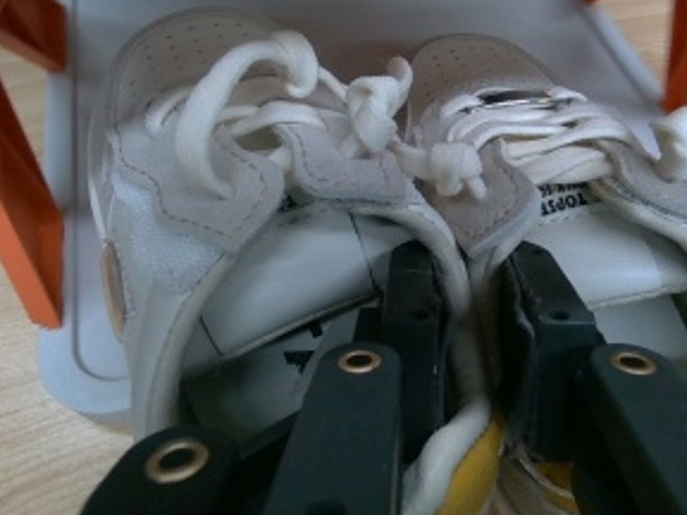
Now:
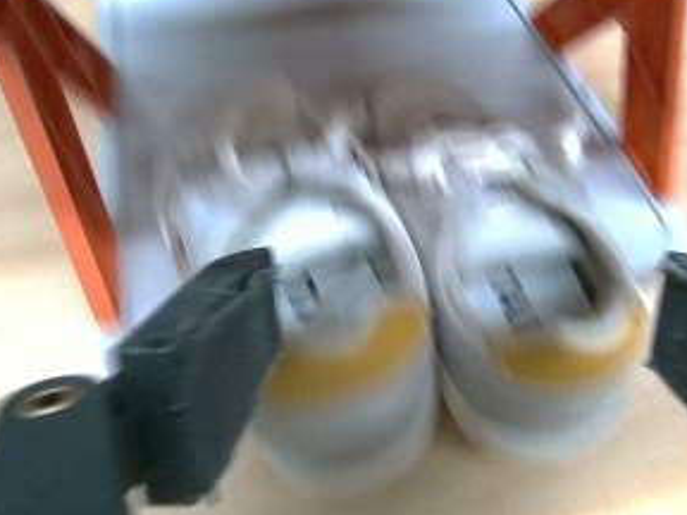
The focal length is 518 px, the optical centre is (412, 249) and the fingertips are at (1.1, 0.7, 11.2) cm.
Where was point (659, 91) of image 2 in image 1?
out of view
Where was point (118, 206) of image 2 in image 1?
[67, 179]
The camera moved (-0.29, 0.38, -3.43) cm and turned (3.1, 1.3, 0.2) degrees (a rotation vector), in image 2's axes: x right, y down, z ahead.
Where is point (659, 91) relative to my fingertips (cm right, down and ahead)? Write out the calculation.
Match in image 1: out of view, so can't triangulate
Depth by eye ~ 22.0 cm
Right of the camera = (x - centre x) * depth / focal length = (659 - 412) * 22.0 / 518 = 10.5 cm
Down from the camera = (y - centre y) * depth / focal length = (91 - 249) * 22.0 / 518 = -6.7 cm
Offset = (right, down, depth) - fingertips = (10.5, -6.7, 22.0) - (1.1, 0.7, 11.2) = (9.4, -7.4, 10.8) cm
If I closed now, would that point be between the fingertips? no
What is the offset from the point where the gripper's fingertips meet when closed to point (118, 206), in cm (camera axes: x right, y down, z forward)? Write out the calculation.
Match in image 1: (67, 179)
Lens distortion: small
Corrected for the turn = (67, 179) rotated by (-3.1, -1.3, -0.2) degrees = (52, 208)
Shift in x = 52 - 118 = -66 px
Pixels from centre = 52 - 412 = -360 px
Depth = (focal length * move right - pixels from centre * move ahead) / shift = (518 * (-0.29) - (-360) * (-3.43)) / (-66) = (-150.22 - 1234.8) / (-66) = -1385.02 / (-66) = 21.0 cm
Right of the camera ~ -12.1 cm
Down from the camera ~ -1.8 cm
Offset = (right, down, depth) - fingertips = (-12.1, -1.8, 21.0) - (1.1, 0.7, 11.2) = (-13.2, -2.5, 9.8) cm
If I closed now, would that point be between the fingertips? no
